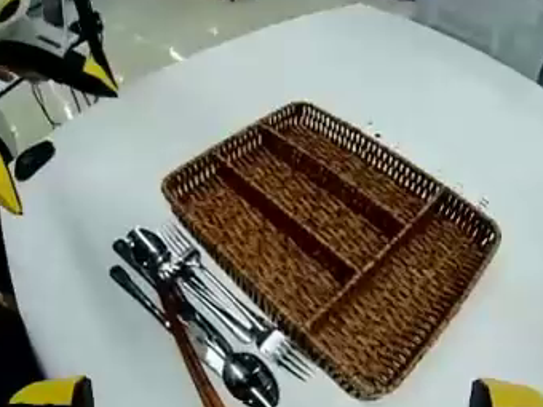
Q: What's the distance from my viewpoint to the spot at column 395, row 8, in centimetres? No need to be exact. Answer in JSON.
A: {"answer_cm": 309}
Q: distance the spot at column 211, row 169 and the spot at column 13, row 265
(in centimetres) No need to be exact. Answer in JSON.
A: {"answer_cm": 35}
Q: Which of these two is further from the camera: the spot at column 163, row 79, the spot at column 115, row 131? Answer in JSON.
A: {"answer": "spot at column 163, row 79"}
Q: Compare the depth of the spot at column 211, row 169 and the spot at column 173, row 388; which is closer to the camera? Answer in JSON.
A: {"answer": "spot at column 173, row 388"}
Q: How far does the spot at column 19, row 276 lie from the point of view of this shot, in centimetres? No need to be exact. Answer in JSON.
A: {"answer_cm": 39}
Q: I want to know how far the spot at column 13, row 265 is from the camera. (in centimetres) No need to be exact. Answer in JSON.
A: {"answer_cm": 40}
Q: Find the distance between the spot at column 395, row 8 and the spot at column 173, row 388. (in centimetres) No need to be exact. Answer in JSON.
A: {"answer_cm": 393}
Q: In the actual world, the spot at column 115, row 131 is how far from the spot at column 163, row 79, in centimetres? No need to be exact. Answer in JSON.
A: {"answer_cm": 19}
